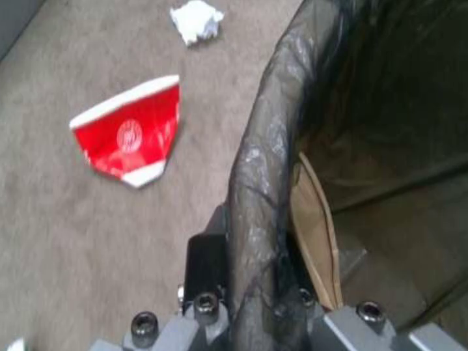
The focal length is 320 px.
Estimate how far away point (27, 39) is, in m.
0.639
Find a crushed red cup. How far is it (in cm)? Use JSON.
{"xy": [129, 133], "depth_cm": 51.0}
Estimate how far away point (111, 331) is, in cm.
41.4
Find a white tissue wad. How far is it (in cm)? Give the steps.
Location: (196, 20)
Edge pixels: (177, 30), (220, 11)
Size in pixels = √((220 − 177)² + (30 − 11)²) = 47 px
True size ≈ 9.6 cm
Depth = focal length × true size / size in pixels = 320 × 9.6 / 47 = 65.4 cm
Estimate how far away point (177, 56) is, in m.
0.653
